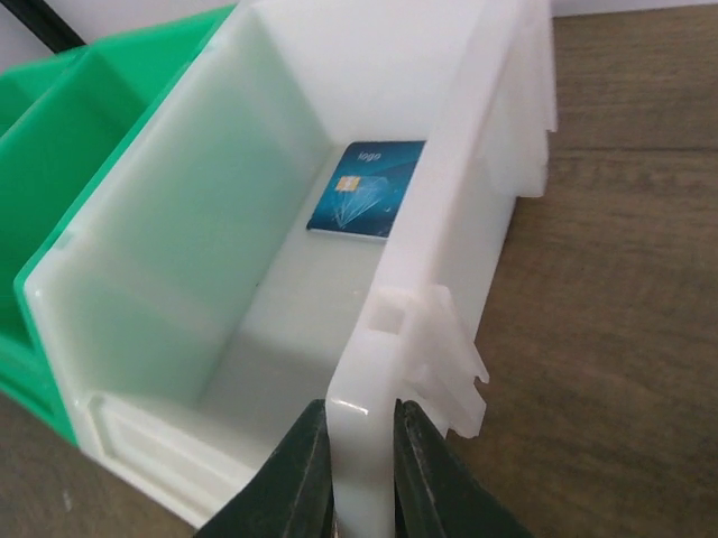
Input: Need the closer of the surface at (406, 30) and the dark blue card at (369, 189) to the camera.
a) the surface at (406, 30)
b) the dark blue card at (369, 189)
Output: a
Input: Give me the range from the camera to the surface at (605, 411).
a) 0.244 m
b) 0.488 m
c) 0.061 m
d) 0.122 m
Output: d
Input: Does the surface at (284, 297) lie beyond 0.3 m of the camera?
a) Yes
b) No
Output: b
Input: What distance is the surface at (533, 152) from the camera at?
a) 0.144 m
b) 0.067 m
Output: a
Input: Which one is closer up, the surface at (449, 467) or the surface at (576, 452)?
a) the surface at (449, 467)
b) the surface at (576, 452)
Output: a
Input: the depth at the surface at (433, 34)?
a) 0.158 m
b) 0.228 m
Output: a
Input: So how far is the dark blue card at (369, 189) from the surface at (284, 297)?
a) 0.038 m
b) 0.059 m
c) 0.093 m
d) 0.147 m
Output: b
